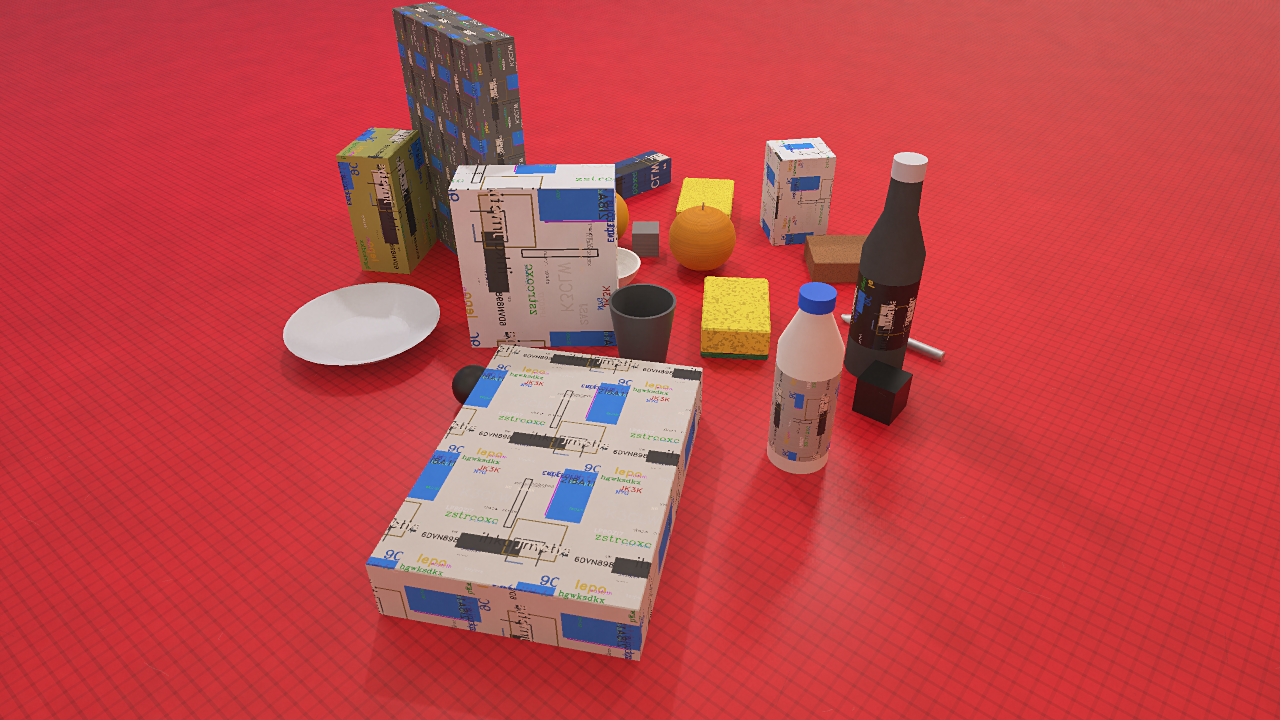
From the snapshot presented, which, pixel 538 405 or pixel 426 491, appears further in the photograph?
pixel 538 405

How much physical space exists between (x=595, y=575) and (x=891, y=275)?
1.346 feet

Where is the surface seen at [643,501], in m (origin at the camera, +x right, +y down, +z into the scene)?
(0.003, 0.110, 0.660)

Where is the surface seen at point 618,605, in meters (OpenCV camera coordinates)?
(-0.015, 0.168, 0.579)

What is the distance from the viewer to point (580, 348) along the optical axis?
3.057 feet

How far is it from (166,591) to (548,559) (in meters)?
0.31

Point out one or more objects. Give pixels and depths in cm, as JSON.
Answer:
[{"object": "cube", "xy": [882, 392], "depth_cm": 80.5}]

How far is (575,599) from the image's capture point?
0.58 meters

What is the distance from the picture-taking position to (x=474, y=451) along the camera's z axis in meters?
0.71

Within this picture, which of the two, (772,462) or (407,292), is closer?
(772,462)

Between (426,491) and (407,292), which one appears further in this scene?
(407,292)

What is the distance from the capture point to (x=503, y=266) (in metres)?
0.88

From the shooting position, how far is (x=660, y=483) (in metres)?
0.68

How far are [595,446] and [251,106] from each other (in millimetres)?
1250

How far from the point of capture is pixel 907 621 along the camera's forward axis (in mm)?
635

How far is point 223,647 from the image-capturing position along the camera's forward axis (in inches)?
24.49

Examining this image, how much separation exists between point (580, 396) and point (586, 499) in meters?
0.13

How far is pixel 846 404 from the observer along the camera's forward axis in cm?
84.7
